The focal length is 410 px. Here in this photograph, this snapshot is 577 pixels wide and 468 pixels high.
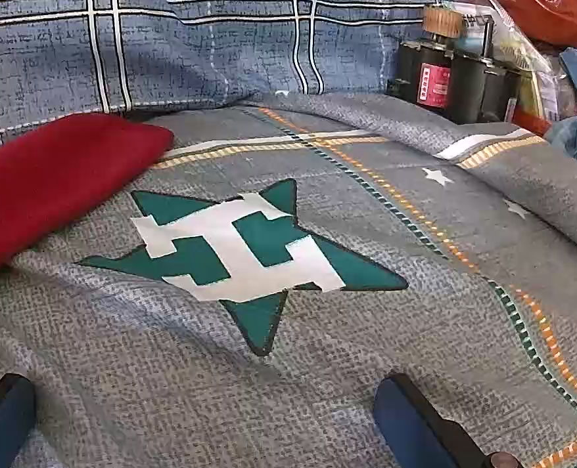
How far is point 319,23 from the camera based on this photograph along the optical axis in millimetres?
296

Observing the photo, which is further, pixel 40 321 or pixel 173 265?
pixel 173 265

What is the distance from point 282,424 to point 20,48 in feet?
0.853

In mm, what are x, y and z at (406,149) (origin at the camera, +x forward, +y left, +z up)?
(247, -77, 53)

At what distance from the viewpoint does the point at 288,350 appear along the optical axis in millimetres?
116

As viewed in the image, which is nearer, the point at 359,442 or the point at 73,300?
the point at 359,442

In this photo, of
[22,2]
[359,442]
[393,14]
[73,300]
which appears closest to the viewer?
[359,442]

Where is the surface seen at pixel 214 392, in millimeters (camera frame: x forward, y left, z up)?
(103, 19, -43)

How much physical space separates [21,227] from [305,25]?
25.7 centimetres

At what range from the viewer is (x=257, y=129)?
24.4 cm

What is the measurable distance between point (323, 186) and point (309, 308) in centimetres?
8.2

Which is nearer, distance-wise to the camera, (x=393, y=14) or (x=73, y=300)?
(x=73, y=300)

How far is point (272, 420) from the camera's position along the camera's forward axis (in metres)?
0.099

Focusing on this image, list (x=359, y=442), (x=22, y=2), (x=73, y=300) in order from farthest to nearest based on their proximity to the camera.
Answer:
(x=22, y=2) → (x=73, y=300) → (x=359, y=442)

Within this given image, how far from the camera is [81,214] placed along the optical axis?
0.154m

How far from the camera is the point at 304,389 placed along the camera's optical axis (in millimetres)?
107

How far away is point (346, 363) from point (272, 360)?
2.2cm

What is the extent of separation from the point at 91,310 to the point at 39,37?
0.198 m

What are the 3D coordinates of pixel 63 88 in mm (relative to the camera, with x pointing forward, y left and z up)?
(223, 143, 100)

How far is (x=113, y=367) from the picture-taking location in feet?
0.337

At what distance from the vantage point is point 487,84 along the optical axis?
332 millimetres

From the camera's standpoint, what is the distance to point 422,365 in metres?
0.116
